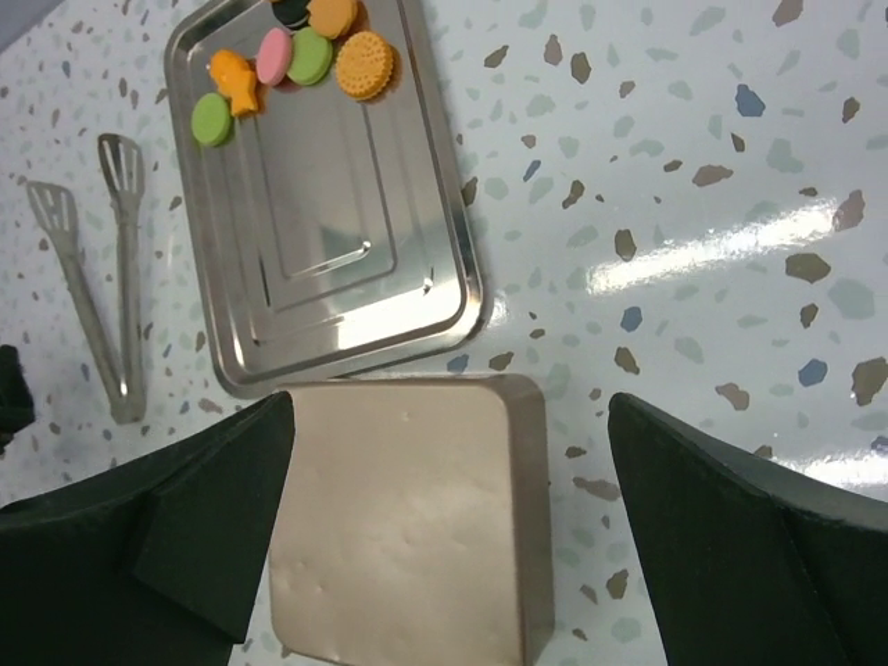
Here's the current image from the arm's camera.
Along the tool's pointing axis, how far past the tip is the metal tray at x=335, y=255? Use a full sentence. Moving straight along its axis, the tool tip reaches the level of the metal tray at x=335, y=255 after 0.244 m.
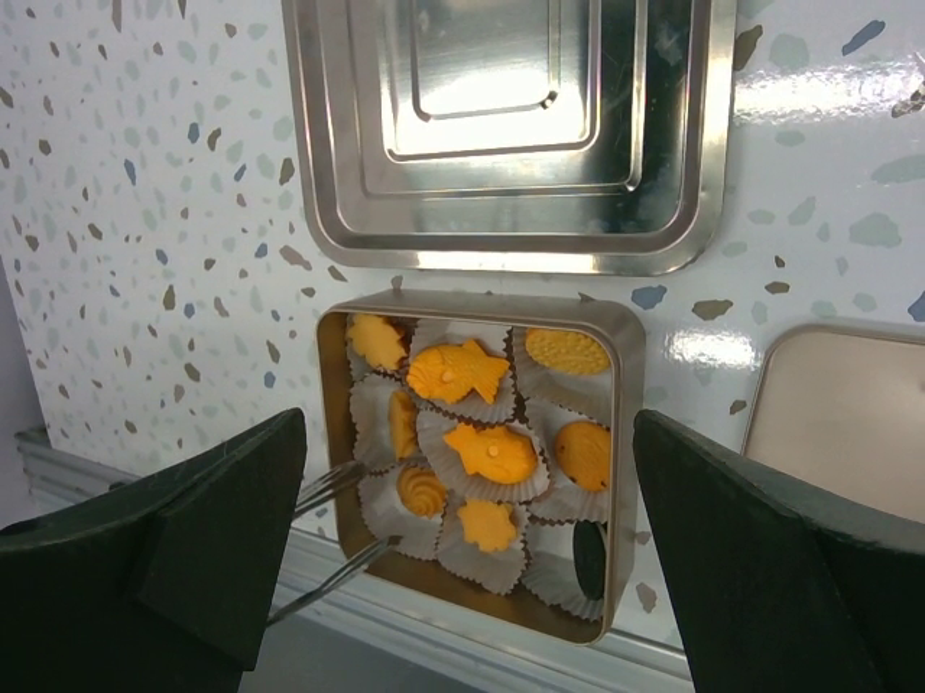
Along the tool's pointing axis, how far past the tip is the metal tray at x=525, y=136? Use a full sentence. Moving straight along its axis, the tool tip reaches the level of the metal tray at x=525, y=136 after 0.209 m.
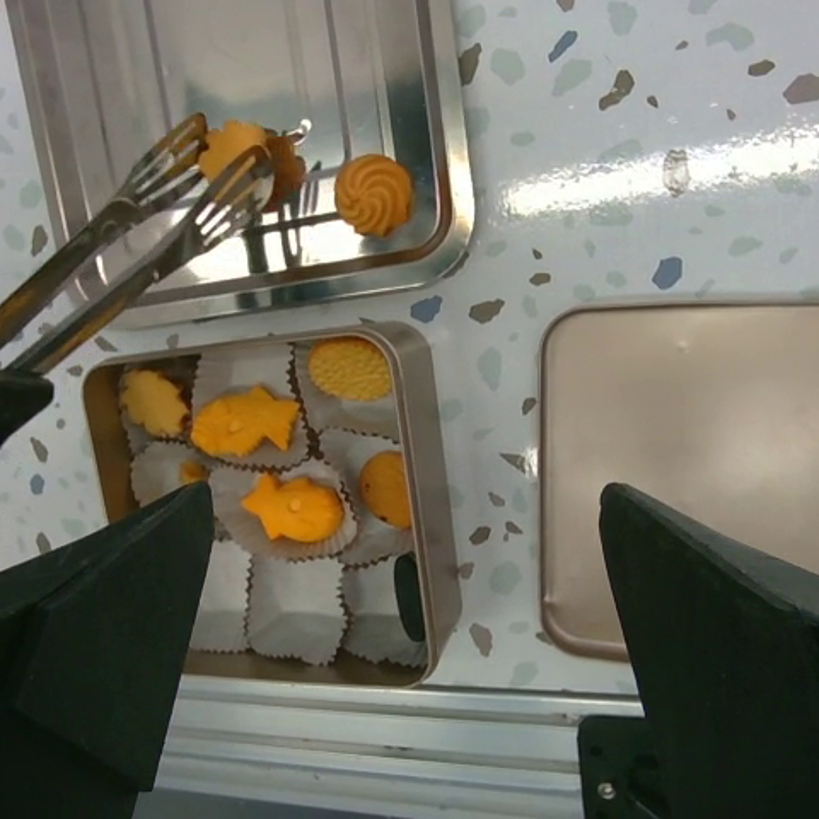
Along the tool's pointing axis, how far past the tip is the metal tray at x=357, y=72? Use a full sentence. Moving straight along its axis, the tool tip reaches the level of the metal tray at x=357, y=72 after 0.276 m.
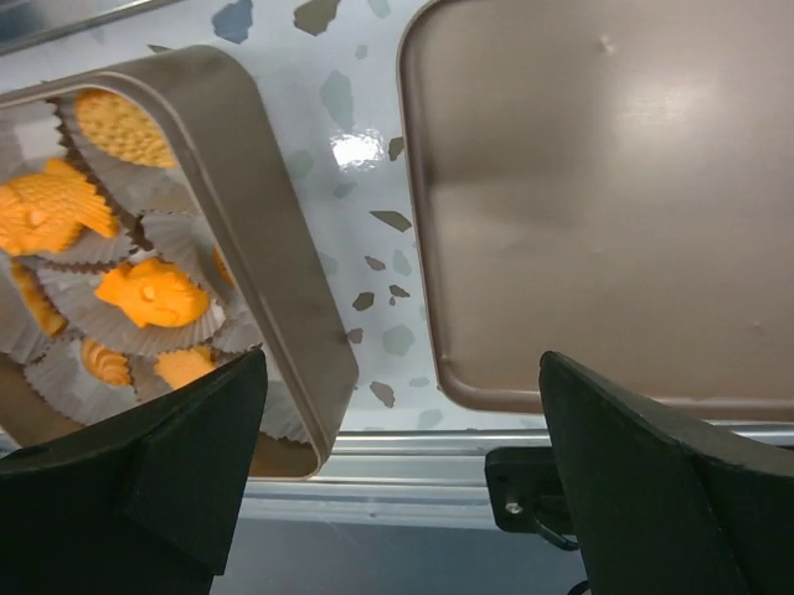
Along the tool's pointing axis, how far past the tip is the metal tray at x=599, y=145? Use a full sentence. Moving straight along its axis, the tool tip reaches the level of the metal tray at x=599, y=145 after 0.076 m.
